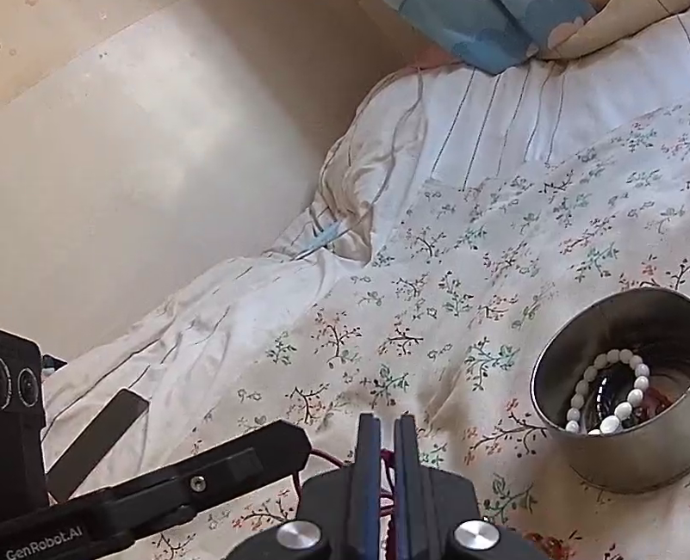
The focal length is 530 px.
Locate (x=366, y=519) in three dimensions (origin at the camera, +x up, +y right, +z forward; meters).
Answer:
(-0.040, 0.003, 0.083)

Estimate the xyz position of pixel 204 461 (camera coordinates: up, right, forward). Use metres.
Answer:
(-0.059, -0.047, 0.163)

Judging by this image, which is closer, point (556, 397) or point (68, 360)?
point (556, 397)

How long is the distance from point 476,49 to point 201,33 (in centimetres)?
58.8

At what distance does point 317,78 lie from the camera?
1.174 metres

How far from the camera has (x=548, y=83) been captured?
82.5 cm

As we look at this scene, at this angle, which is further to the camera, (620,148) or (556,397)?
(620,148)

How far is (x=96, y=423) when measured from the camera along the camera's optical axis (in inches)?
22.04

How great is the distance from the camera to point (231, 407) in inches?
20.27

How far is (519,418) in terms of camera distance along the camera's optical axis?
0.296 meters

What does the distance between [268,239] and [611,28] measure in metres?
0.749

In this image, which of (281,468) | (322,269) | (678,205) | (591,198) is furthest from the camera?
(322,269)

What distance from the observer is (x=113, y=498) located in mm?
135

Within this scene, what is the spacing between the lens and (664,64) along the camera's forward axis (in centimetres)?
56.9

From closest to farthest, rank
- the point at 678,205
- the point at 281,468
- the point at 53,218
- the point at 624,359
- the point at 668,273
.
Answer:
the point at 281,468, the point at 624,359, the point at 668,273, the point at 678,205, the point at 53,218

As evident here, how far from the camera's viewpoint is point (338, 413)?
451 mm

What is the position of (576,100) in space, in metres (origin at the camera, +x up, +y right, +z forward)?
(0.276, 0.343, 0.712)

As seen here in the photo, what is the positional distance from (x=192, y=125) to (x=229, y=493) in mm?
952

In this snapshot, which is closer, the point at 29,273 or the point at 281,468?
the point at 281,468

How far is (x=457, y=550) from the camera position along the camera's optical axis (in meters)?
0.072

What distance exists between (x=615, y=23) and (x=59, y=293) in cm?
105.0

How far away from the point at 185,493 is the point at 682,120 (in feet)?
1.778

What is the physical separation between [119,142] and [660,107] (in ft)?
2.897
